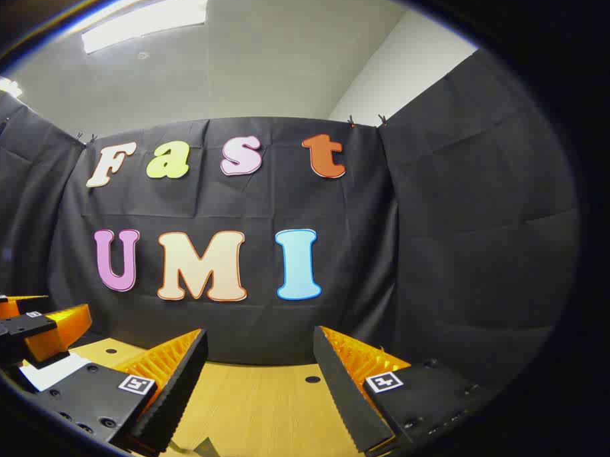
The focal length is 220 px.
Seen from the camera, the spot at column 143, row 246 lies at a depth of 673 millimetres.
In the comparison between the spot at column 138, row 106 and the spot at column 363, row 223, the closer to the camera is the spot at column 363, row 223.
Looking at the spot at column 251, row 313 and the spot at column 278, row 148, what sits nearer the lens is the spot at column 251, row 313.
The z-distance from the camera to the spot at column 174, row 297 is 661 millimetres.
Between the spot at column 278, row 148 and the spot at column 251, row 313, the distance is 822 millimetres.
